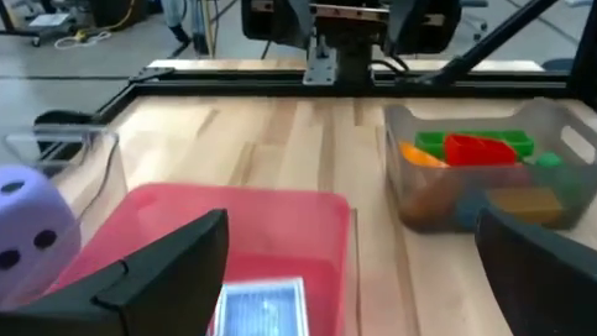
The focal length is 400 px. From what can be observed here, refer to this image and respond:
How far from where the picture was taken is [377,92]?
634mm

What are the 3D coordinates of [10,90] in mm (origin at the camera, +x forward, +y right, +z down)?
(2987, -2093, -566)

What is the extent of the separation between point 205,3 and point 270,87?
69.2cm

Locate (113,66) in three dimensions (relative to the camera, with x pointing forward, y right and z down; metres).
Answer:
(3.351, -1.527, -0.846)

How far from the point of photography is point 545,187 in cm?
33.8

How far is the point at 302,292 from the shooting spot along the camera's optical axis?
0.999 ft

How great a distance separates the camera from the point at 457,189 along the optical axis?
1.128 feet

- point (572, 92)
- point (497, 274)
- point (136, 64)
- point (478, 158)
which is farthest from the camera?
point (136, 64)

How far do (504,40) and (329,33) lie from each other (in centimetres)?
35.4

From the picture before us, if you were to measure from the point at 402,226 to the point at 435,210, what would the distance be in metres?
0.04

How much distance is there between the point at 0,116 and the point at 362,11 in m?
3.05

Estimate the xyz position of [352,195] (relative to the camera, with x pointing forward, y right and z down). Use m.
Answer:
(0.432, 0.059, 0.030)

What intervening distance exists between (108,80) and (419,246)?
321.7 cm

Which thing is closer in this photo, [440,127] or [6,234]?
[6,234]

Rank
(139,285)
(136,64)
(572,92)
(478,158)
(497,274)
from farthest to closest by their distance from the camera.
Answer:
(136,64), (572,92), (478,158), (497,274), (139,285)

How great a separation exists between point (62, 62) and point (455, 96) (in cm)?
368.8

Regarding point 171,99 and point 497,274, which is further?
point 171,99

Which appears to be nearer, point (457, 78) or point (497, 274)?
point (497, 274)

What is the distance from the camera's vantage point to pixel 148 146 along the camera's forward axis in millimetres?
539

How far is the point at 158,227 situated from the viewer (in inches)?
14.34

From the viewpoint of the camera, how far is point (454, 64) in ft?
1.99

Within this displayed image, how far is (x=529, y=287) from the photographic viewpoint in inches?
3.24

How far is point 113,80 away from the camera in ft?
10.13
